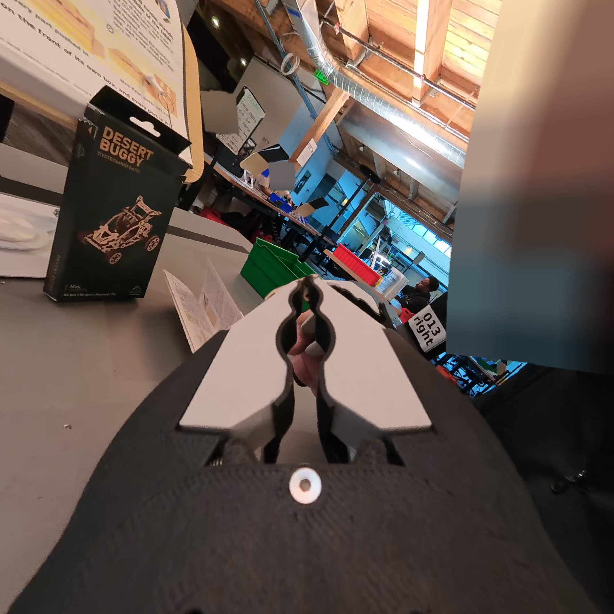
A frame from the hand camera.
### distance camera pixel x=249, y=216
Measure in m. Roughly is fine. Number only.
3.4

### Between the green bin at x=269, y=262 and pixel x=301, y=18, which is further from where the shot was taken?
pixel x=301, y=18

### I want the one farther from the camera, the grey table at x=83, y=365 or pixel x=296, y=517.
grey table at x=83, y=365

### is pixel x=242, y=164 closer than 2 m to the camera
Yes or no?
No.

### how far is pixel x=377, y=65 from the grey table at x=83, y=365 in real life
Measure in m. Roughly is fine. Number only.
5.4

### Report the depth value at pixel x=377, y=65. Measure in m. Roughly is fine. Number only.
3.9

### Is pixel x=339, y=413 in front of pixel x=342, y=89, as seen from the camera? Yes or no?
Yes.

